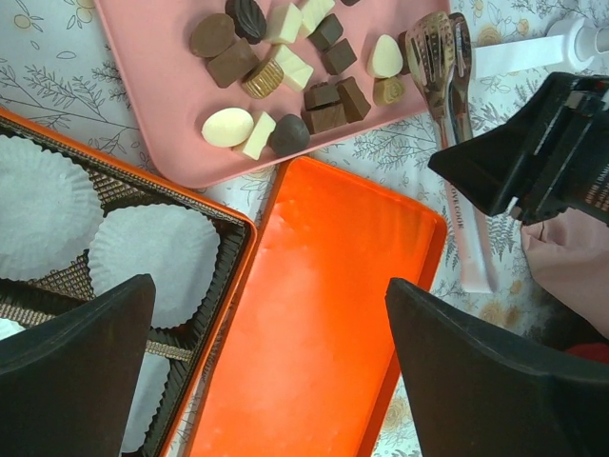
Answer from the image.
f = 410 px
[request] Is a pink tray in the frame?
[reply] yep
[request] Depth to the orange lid seen at (320,315), please. [inches] Just the number.
[reply] 15.3
[request] Locate a chocolate and estimate the distance from the camera (inches).
[reply] (296,69), 12.6 inches
[request] Pixel (438,67) and pixel (378,22): distance? [inches] Just the number.
[reply] 2.8
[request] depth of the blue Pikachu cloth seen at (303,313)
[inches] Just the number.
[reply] can't see any blue Pikachu cloth
[request] Please tell me the depth of pixel (393,207) as seen from the camera. [inches] Just the number.
[reply] 16.2
